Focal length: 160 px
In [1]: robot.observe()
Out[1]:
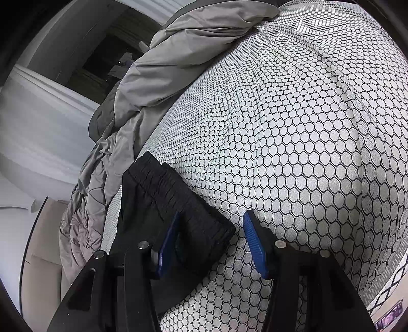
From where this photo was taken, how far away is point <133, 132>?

~50.4cm

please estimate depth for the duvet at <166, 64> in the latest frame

~32.6cm

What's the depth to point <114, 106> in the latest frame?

~50.9cm

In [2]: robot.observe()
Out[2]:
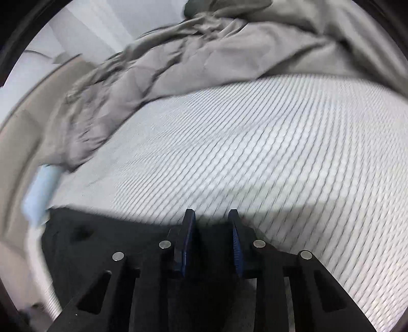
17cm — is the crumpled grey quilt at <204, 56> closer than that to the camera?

No

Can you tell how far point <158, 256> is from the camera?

~6.6cm

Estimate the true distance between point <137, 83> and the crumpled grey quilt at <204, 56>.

~21.9cm

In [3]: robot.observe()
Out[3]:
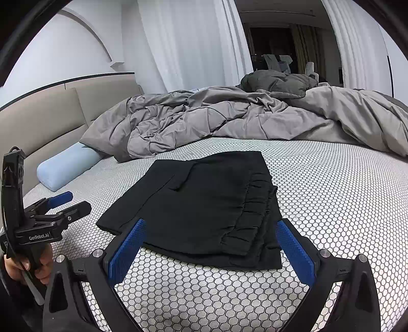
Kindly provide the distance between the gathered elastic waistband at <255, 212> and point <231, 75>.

~162.6cm

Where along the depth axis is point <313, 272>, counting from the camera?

~5.3cm

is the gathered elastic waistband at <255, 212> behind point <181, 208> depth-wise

No

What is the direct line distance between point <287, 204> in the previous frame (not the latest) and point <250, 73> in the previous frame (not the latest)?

~27.5cm

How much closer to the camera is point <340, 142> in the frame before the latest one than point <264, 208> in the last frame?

9.8cm

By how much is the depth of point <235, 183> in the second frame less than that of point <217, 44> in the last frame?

108.1cm

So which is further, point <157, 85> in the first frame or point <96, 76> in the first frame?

Point <96, 76> in the first frame

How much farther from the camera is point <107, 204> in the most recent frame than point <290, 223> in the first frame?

27.2cm

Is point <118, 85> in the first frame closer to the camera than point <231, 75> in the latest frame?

Yes

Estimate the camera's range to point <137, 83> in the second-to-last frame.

~37.9cm

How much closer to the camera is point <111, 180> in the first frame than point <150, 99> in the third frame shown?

22.7cm

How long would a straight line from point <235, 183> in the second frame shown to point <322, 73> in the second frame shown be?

~28.9cm

